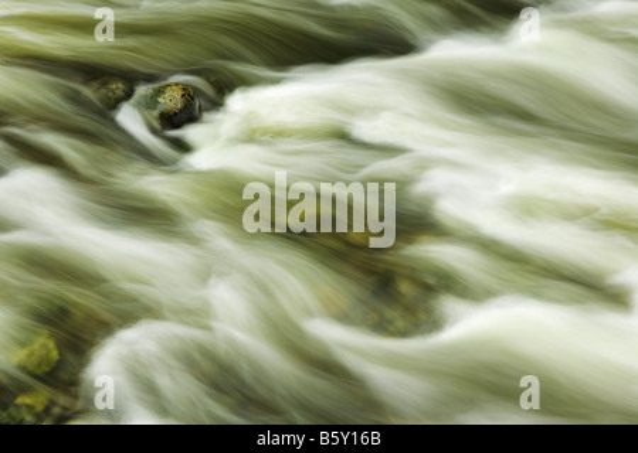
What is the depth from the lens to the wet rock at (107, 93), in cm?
619.9
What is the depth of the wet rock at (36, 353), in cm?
400.4
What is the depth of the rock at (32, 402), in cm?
384.4
